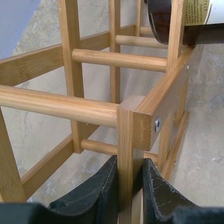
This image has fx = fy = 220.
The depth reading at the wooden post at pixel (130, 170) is 117 mm.
